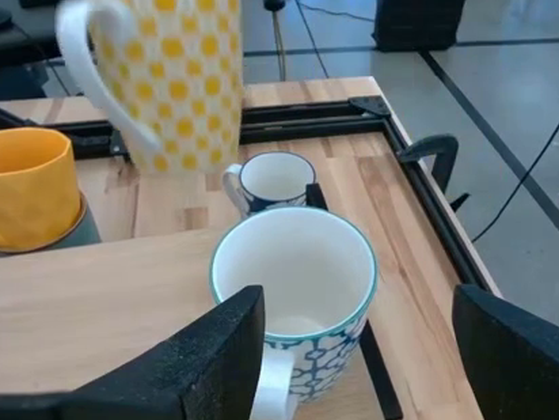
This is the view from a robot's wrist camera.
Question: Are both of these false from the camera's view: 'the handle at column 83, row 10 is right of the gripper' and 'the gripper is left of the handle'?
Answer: yes

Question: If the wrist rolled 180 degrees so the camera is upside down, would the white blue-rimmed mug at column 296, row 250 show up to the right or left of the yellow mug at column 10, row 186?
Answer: left

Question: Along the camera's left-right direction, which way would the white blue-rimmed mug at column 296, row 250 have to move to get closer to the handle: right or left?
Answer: left

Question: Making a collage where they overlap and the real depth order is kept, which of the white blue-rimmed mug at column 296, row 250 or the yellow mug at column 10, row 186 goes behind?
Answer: the yellow mug

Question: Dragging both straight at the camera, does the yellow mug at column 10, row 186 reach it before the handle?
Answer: no

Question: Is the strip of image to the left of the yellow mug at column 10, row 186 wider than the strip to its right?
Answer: no

